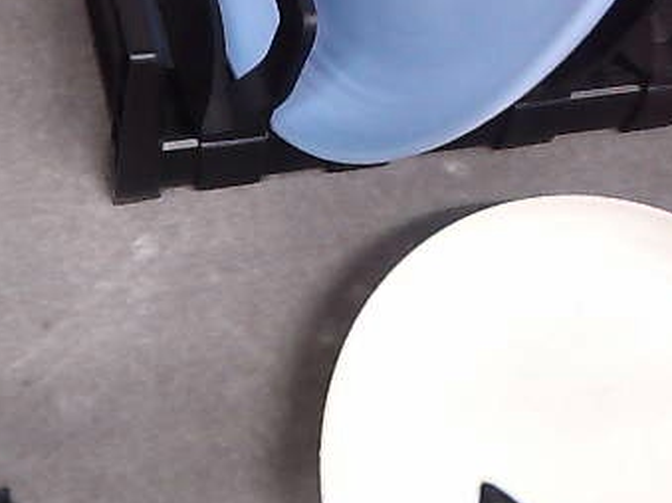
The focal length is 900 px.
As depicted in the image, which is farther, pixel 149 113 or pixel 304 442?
pixel 304 442

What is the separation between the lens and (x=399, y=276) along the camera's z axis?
11.85 inches

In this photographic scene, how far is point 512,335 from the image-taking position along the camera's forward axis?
0.325 metres

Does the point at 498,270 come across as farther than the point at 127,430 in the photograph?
Yes

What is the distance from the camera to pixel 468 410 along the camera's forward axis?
309 millimetres

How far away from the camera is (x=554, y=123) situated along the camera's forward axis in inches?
14.26

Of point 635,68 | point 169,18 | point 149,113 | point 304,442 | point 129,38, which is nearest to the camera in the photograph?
point 129,38

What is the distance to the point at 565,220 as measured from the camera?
1.089 ft

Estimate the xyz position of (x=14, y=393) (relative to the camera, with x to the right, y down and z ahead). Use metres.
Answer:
(-0.100, 0.044, 0.273)

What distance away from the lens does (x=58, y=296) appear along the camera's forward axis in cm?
29.0

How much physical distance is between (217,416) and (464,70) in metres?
0.131

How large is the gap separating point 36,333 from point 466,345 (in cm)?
14.6

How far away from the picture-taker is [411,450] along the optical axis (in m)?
0.296

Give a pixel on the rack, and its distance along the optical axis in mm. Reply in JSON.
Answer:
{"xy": [145, 46], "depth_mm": 245}

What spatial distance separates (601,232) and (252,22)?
0.146 metres

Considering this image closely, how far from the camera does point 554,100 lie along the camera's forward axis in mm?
349

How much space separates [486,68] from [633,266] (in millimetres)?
126

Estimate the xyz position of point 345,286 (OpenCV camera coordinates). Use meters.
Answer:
(0.003, 0.012, 0.322)
